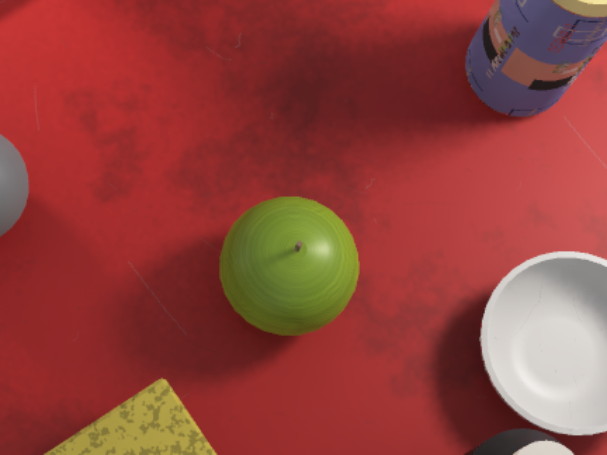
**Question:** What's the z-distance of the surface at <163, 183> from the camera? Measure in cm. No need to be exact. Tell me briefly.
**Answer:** Approximately 79 centimetres.

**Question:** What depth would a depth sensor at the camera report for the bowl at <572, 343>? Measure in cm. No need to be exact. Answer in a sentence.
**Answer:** It's about 78 centimetres away.

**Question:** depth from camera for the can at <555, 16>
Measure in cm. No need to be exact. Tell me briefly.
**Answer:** 70 centimetres from the camera.

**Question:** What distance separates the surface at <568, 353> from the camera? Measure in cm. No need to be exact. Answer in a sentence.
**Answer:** The depth is 78 centimetres.

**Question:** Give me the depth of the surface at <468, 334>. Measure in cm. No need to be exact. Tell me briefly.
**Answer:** Maybe 78 centimetres.

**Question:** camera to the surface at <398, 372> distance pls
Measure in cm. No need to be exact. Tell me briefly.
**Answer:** Close to 77 centimetres.

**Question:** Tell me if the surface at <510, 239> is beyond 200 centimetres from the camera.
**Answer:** Nope.

